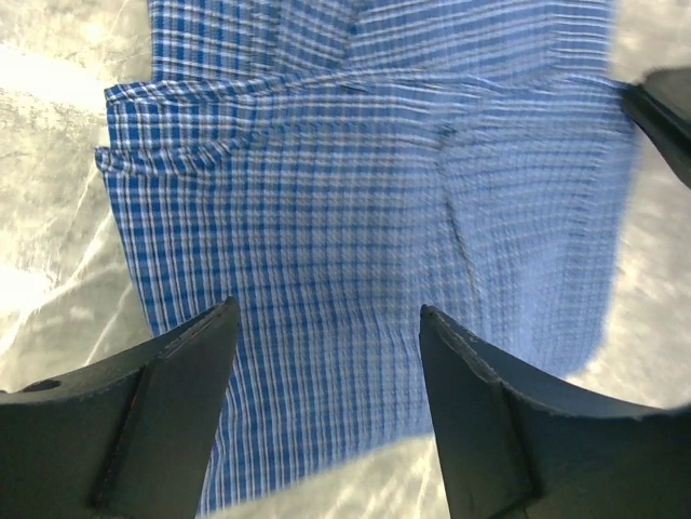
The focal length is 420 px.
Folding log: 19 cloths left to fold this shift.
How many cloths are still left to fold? 19 cloths
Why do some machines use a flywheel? It stores rotational energy and smooths out changes in speed.
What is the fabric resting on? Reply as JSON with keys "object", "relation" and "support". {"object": "fabric", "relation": "on", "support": "marbled surface"}
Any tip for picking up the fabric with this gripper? Pinch a raised fold or edge and lift slowly so it doesn't slip or bunch up.
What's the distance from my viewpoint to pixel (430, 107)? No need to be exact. 202mm.
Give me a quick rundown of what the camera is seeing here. A blue and white checked piece of fabric lies partly folded on a pale, marbled surface with shiny reflections. Two dark gripper fingers reach in from the bottom of the frame, and another dark pointed part shows at the right edge.
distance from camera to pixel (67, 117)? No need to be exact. 159mm.
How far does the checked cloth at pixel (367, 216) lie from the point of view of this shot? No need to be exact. 204mm.
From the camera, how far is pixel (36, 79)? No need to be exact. 152mm.
